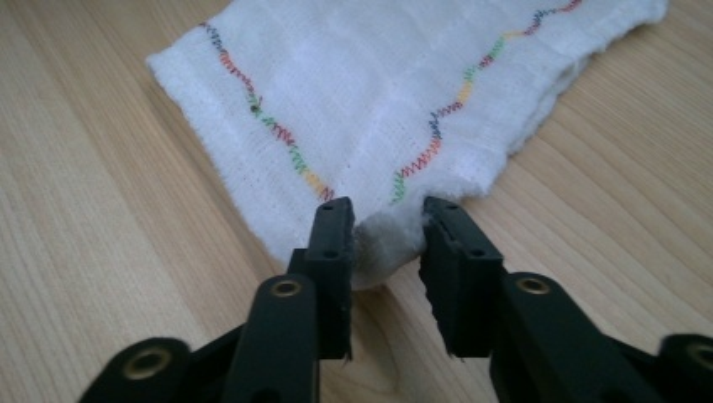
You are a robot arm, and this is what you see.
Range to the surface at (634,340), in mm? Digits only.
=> 124
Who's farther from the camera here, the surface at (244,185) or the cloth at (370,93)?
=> cloth at (370,93)
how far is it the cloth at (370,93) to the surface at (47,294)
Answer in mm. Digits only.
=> 126
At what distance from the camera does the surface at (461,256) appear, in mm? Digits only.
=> 71
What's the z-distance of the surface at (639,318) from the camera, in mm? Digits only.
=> 127
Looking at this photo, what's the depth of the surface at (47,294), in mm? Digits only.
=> 115
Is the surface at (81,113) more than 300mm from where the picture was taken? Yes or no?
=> no
